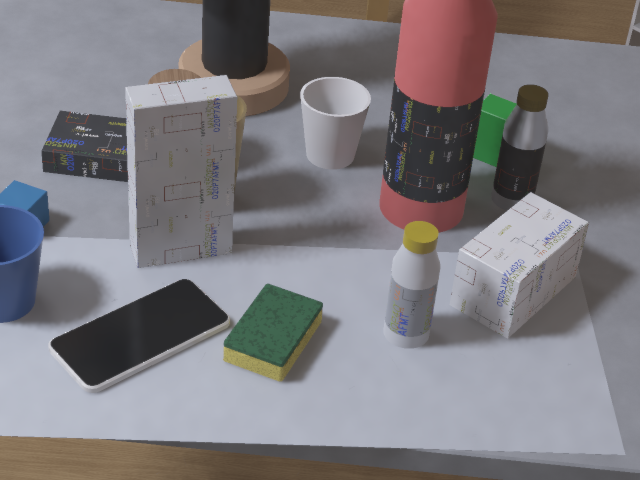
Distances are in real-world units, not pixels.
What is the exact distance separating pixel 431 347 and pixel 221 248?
0.755ft

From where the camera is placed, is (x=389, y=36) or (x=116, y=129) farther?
(x=389, y=36)

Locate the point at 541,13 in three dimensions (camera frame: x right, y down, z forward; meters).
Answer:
(0.564, -0.577, 3.443)

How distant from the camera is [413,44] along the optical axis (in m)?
1.25

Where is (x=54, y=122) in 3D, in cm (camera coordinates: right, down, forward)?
(-28.0, -12.4, 142.6)

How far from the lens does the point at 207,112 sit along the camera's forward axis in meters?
1.21

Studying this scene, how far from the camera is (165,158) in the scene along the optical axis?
48.24 inches

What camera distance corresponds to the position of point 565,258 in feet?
4.20

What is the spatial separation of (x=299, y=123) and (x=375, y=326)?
0.33 meters

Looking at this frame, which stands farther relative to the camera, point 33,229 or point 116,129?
point 116,129

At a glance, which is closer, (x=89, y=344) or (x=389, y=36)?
(x=89, y=344)

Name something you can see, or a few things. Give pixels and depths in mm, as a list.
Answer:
- phone [138, 335]: 1217 mm
- bottle [413, 287]: 1191 mm

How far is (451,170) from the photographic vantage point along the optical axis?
132.3 centimetres

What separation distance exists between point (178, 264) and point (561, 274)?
0.37 metres

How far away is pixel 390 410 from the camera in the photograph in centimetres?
117.8

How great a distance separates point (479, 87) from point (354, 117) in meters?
0.17

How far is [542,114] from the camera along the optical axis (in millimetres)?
1345

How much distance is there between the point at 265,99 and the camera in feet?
4.92
